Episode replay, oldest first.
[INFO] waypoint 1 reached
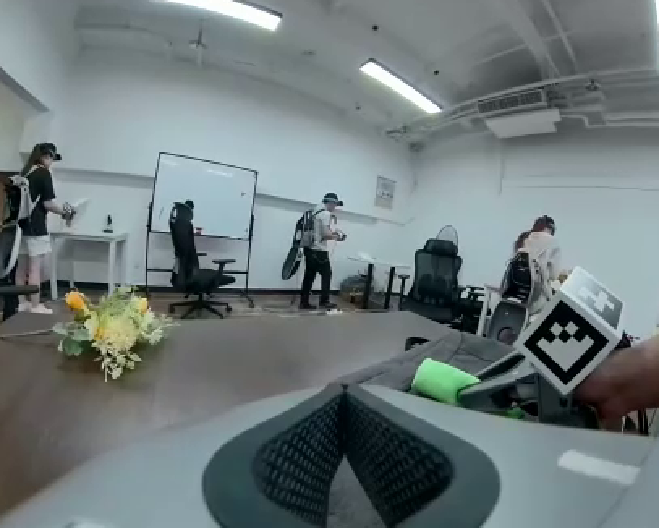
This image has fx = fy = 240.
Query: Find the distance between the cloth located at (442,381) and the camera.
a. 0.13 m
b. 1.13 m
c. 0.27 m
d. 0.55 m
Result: c
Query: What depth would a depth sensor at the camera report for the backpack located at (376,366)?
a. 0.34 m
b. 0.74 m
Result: a
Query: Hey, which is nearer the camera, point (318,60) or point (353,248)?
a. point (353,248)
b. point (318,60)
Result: b
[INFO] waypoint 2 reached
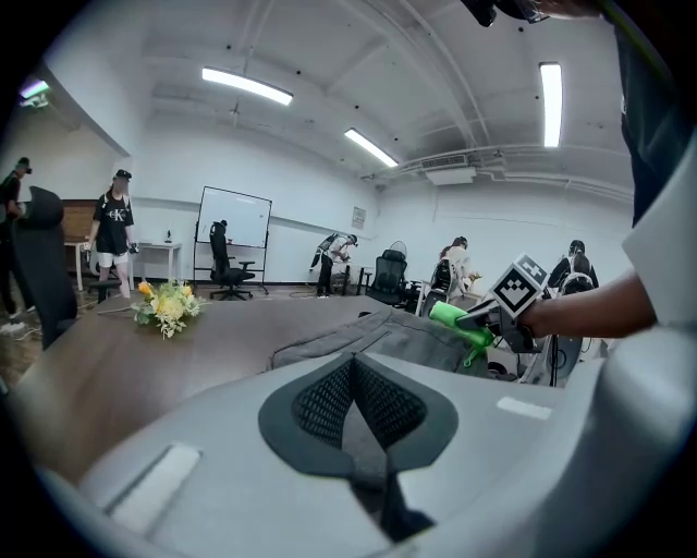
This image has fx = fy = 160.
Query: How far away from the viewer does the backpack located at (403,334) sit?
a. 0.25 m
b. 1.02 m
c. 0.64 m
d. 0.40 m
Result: d
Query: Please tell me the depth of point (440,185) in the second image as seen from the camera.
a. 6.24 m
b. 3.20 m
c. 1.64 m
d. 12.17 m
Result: b
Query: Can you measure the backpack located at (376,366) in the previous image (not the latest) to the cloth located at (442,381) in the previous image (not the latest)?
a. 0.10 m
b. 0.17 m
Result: a
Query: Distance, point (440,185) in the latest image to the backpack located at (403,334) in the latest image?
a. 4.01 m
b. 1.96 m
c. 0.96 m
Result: a
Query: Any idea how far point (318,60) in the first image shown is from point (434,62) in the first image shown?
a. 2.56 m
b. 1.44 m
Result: b
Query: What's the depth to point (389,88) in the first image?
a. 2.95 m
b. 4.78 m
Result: a
